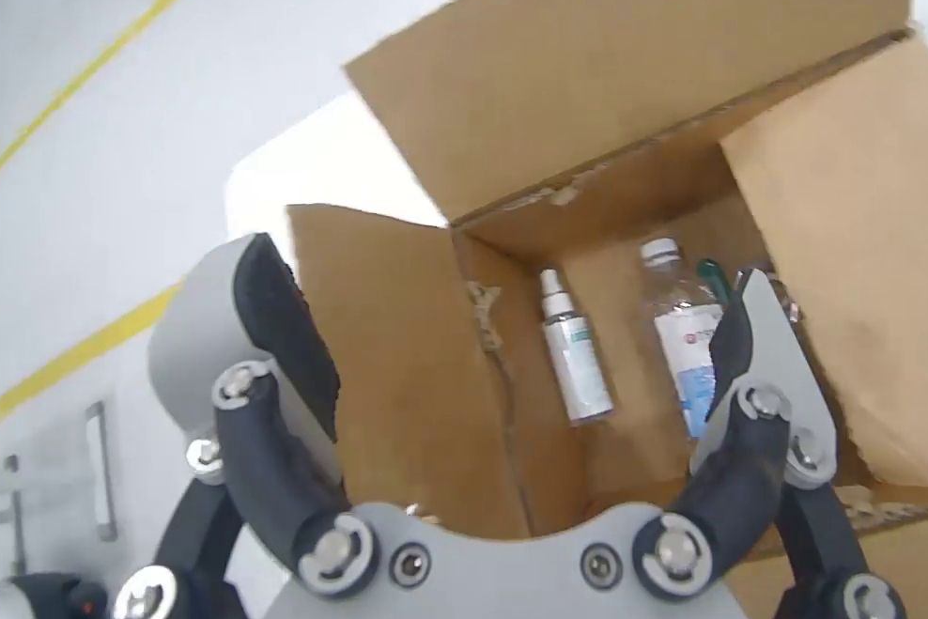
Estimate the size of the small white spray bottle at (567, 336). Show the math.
Real size ≈ 14.0 cm
Opposite edges: (546, 268), (593, 419)
Size in the image = √((593 − 546)² + (419 − 268)²) = 158 px
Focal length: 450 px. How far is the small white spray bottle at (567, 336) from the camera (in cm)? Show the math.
Distance = focal length × real size / size in the image = 450 × 14.0 / 158 = 39.9 cm
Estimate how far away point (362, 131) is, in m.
0.58
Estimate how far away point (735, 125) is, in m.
0.29
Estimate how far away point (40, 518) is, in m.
1.61
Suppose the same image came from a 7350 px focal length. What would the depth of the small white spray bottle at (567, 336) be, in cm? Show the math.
Distance = focal length × real size / size in the image = 7350 × 14.0 / 158 = 651.3 cm
